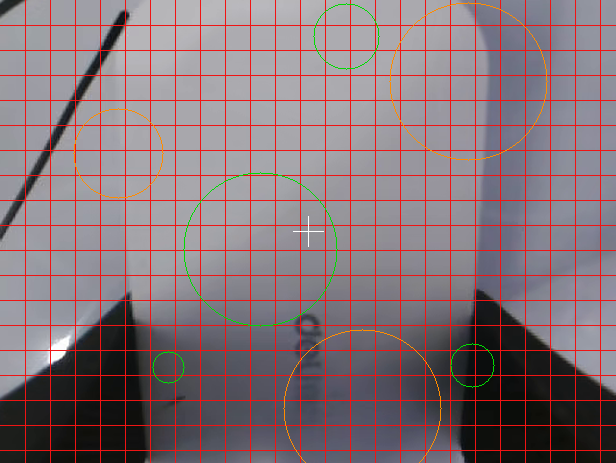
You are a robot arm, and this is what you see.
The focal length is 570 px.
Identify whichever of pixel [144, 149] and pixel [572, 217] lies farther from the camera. Pixel [572, 217]
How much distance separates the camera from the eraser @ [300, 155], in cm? Around 9 centimeters
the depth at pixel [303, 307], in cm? Around 10 centimeters
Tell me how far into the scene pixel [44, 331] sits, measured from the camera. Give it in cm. Around 16 centimeters
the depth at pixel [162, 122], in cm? Around 9 centimeters
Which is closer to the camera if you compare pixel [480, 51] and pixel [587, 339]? Pixel [480, 51]
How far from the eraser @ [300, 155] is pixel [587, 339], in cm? Around 10 centimeters
